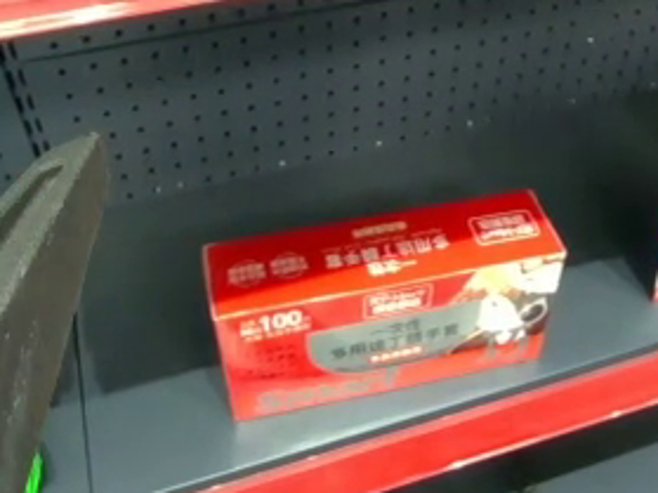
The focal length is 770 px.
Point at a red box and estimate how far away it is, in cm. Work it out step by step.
Location: (373, 305)
Edges: (217, 333), (559, 274)
Size in the image = √((559 − 217)² + (333 − 274)²) = 347 px
Actual size ≈ 23.6 cm
Depth = focal length × actual size ÷ size in the image = 770 × 23.6 ÷ 347 = 52.4 cm
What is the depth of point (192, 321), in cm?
64.3
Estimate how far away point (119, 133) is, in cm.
69.9
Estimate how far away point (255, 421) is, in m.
0.566
